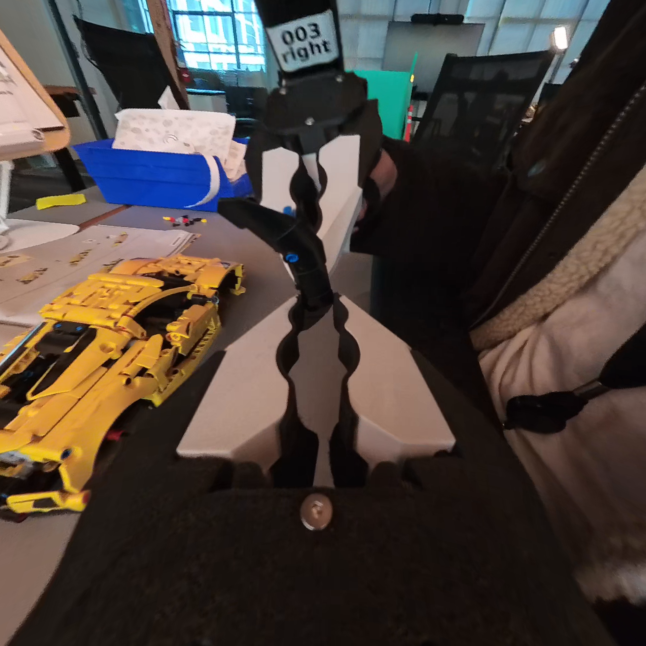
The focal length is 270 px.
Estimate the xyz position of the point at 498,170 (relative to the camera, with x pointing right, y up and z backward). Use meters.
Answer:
(0.183, 0.158, -0.282)

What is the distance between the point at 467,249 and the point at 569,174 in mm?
107

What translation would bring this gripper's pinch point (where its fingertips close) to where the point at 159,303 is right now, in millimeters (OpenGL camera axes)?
(-150, 4, -95)

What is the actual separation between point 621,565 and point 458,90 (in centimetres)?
145.6

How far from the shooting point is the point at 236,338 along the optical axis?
279mm

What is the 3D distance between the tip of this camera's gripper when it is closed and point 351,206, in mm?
55

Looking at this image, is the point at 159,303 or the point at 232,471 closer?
the point at 232,471

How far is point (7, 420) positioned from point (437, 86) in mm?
1578

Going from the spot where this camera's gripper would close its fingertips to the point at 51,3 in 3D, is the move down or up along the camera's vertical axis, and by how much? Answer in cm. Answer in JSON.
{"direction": "up", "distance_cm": 59.0}

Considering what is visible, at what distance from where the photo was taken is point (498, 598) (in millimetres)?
40

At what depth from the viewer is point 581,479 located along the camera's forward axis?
0.531 ft

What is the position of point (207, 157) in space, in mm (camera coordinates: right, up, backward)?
(-195, 279, -458)

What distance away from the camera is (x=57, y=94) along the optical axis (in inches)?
58.73

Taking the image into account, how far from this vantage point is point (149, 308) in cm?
24.6

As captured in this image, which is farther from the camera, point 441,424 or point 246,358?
point 246,358

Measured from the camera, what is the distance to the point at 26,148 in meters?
0.358

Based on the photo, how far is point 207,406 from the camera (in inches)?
2.92

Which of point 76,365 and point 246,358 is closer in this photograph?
point 246,358

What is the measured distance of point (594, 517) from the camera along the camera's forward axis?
5.97 inches

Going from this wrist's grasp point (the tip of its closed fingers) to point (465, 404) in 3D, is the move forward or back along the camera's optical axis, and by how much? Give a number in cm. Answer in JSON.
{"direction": "back", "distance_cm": 7.7}

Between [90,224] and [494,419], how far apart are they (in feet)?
2.152

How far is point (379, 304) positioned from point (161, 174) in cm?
48.7

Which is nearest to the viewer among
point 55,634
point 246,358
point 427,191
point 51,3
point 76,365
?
point 55,634

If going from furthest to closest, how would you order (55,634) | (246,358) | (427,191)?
(427,191), (246,358), (55,634)

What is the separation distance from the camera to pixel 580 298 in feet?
0.680

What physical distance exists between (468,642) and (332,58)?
26.2cm

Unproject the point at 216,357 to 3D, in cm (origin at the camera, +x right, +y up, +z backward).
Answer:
(-3.6, -1.2, -9.2)
